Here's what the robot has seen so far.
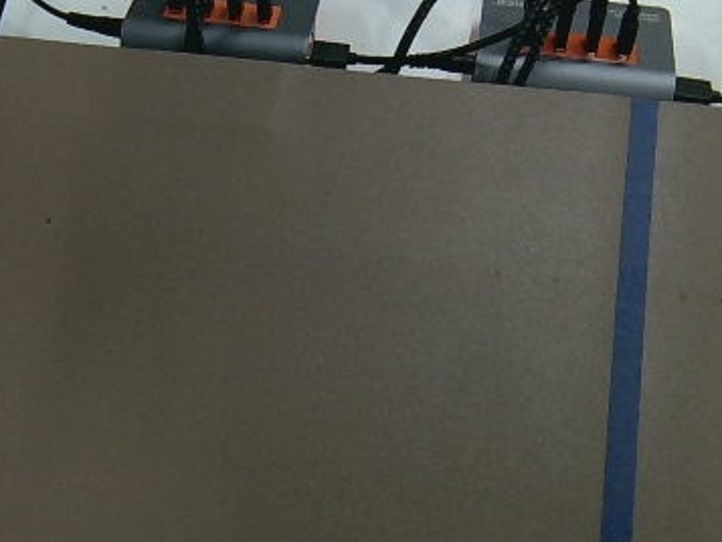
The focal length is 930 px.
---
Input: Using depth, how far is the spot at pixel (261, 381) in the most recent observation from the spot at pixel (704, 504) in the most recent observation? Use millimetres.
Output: 153 millimeters
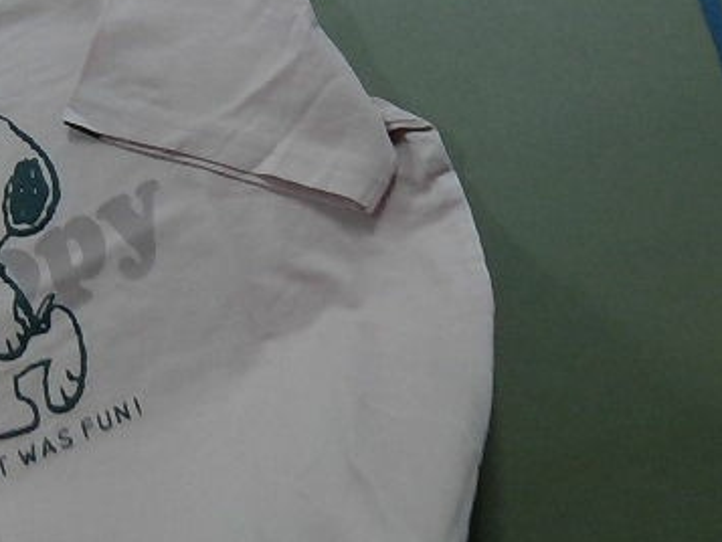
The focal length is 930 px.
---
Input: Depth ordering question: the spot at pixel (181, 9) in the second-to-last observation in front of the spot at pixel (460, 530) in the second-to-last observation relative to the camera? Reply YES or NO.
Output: NO
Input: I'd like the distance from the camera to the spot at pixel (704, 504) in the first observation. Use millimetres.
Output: 310 millimeters
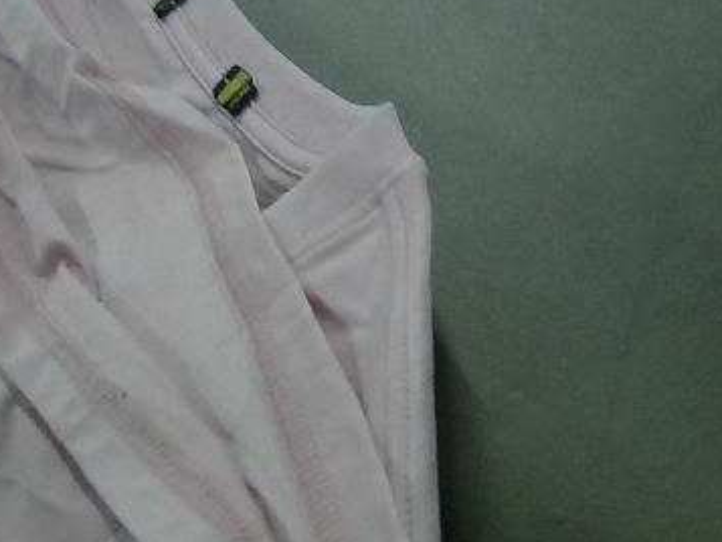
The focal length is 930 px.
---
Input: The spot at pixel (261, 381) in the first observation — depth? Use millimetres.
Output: 325 millimeters
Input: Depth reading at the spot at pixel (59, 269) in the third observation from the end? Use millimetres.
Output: 341 millimeters
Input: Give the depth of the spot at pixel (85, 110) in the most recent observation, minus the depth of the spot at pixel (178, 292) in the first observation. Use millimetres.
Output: -61 millimeters
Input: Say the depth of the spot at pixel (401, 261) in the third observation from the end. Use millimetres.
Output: 342 millimeters
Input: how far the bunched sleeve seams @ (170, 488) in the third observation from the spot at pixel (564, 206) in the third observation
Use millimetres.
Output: 125 millimeters
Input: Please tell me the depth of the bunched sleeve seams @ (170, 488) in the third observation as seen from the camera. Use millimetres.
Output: 233 millimeters
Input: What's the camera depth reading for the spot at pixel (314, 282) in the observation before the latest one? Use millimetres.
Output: 466 millimeters
